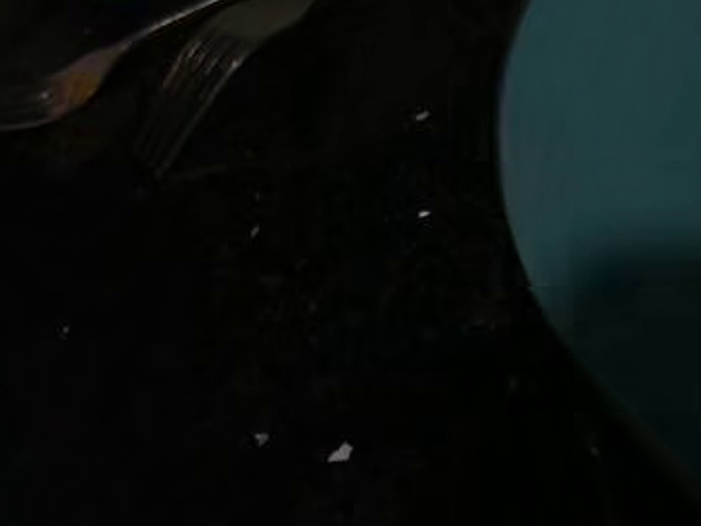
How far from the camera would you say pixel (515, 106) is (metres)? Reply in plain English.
The distance between the lens and pixel (515, 106) is 0.113 metres.
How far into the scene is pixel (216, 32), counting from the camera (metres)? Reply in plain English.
Along the camera's viewing axis, pixel (216, 32) is 0.214 metres out.
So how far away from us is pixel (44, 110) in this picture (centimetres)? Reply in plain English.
The camera is separated from pixel (44, 110) by 23.5 centimetres.
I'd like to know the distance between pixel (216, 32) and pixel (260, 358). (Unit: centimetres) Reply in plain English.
The segment joining pixel (216, 32) and pixel (260, 358) has a length of 10.4 centimetres.
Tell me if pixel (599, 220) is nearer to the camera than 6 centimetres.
no
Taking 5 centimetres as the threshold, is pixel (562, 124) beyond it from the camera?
yes
